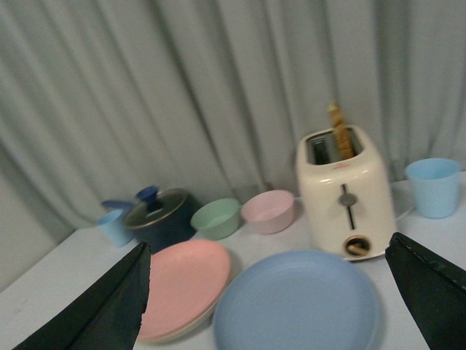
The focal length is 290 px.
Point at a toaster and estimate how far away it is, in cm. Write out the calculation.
Location: (345, 193)
Edges: (304, 205), (388, 183)
Apparent span = sqrt((388 - 304)^2 + (205 - 183)^2) = 87 px
True span: about 12.5 cm
Distance from the camera = focal length * true span / apparent span = 290 * 12.5 / 87 = 41.7 cm
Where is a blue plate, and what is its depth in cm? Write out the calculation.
Location: (298, 299)
Edges: (220, 300), (377, 300)
Apparent span = 377 - 220 = 157 px
True span: about 22.2 cm
Distance from the camera = focal length * true span / apparent span = 290 * 22.2 / 157 = 41.0 cm
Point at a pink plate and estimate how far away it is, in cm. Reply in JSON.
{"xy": [190, 271], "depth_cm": 57.5}
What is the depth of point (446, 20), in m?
0.443
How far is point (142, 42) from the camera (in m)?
0.568
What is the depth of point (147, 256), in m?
0.097
